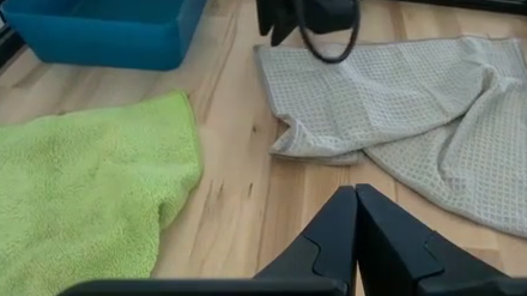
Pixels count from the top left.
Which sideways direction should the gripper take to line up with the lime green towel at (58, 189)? left
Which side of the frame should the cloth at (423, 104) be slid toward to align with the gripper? left
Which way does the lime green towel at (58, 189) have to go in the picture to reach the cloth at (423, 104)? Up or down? up
